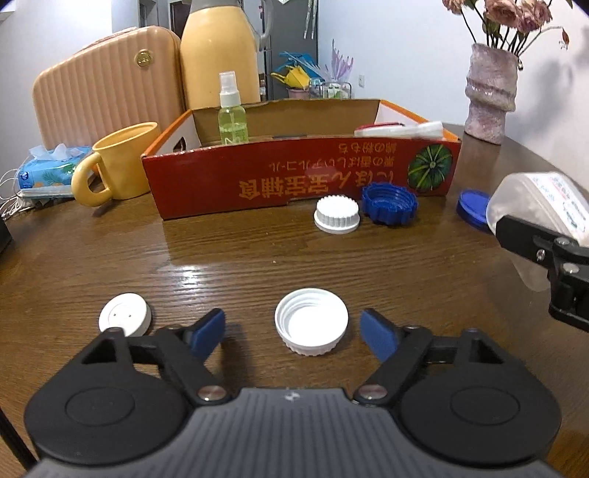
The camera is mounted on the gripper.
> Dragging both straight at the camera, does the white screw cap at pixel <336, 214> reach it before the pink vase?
yes
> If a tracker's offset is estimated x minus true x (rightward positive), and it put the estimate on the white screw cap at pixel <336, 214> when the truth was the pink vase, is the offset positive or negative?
negative
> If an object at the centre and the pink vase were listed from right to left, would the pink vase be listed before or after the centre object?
before
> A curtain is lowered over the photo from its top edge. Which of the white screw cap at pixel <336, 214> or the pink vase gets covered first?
the pink vase
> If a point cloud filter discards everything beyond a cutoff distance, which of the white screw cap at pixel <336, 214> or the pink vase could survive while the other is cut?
the white screw cap
